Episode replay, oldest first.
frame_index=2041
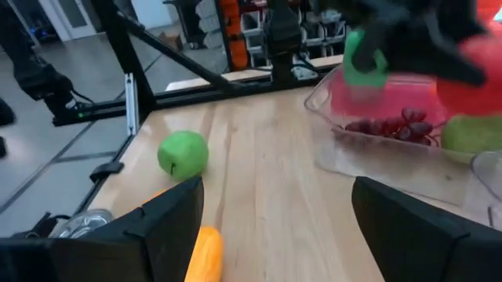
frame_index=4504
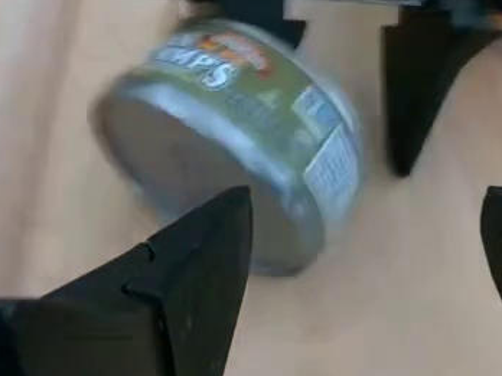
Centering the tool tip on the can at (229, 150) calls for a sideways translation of 1.3 inches to the left.
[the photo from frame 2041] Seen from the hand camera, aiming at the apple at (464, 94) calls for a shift up.
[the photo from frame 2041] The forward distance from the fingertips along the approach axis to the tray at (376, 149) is 10.8 inches.
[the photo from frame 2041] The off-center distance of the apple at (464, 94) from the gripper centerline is 7.6 inches to the right.
